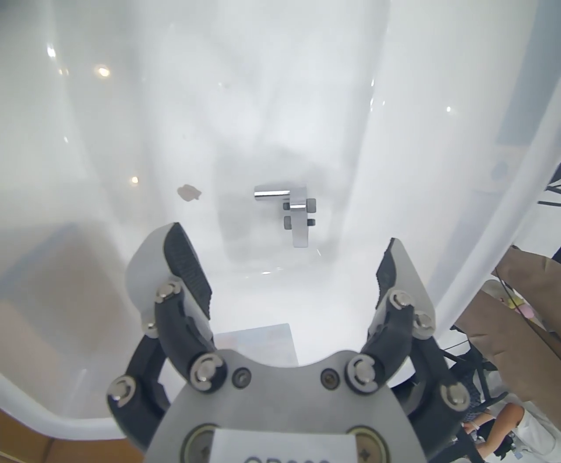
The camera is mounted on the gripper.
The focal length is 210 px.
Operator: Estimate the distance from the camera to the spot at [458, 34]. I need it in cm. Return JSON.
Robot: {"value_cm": 11.1}
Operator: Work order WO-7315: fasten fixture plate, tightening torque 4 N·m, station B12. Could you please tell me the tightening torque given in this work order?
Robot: The tightening torque given is 4 N·m.
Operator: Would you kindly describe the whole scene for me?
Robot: A two-fingered gripper is reaching into a glossy white bin that holds a small silver metal part with darker pieces attached. Light reflects off the bin's smooth walls. Beyond the rim on the right, part of a person in tan trousers and some dark equipment can be seen.
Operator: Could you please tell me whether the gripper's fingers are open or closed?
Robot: They are open.
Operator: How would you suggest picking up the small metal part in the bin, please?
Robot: Please centre the gripper over its silver body and close the fingers gently, taking care not to press on the parts that stick out.
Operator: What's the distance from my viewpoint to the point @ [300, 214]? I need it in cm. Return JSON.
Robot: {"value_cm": 13.7}
